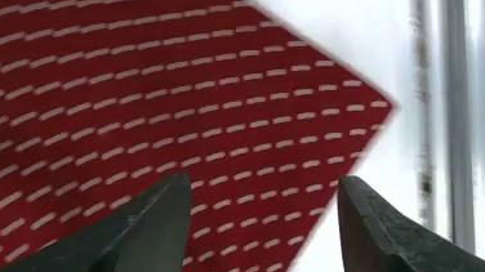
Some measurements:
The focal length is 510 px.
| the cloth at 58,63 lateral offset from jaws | 100 mm left |
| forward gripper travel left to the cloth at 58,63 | 94 mm |
